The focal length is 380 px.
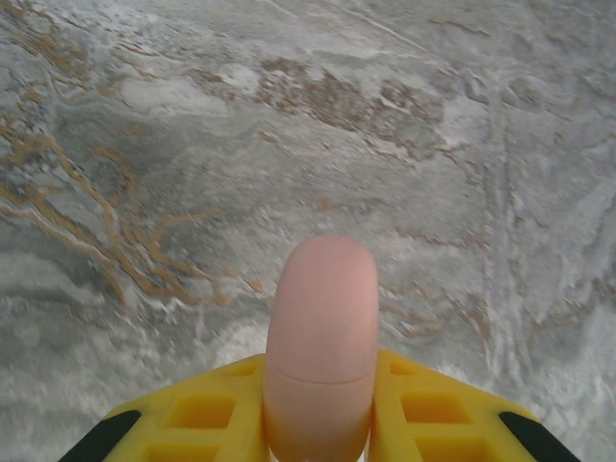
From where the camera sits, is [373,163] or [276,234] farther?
[373,163]

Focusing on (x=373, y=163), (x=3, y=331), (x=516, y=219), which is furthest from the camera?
(x=516, y=219)

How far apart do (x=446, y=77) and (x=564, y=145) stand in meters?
0.143

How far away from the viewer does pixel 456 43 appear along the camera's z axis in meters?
0.244

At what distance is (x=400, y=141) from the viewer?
0.206 metres

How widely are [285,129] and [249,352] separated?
0.316ft

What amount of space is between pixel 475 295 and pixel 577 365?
4.88 inches

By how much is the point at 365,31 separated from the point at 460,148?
90 mm

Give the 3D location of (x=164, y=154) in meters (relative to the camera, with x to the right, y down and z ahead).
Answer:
(-0.055, -0.029, 0.140)

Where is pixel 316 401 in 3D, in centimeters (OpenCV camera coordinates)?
(0.1, 2.7, 6.1)

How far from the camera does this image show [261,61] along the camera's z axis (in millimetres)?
167

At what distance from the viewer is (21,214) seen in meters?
0.116

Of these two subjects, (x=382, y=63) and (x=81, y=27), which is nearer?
(x=81, y=27)

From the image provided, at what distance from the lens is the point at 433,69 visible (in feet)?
0.750

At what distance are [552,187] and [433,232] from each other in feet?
0.467

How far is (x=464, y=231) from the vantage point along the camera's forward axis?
0.225 m

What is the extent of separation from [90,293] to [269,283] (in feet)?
0.211

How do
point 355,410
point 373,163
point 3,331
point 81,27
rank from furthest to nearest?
point 373,163 → point 81,27 → point 3,331 → point 355,410

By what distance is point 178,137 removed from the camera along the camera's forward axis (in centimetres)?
14.4

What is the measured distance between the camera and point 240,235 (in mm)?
152

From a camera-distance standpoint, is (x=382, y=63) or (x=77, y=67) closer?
(x=77, y=67)

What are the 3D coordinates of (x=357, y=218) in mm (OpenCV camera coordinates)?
(22, -6, 184)

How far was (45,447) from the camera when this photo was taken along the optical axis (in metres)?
0.112
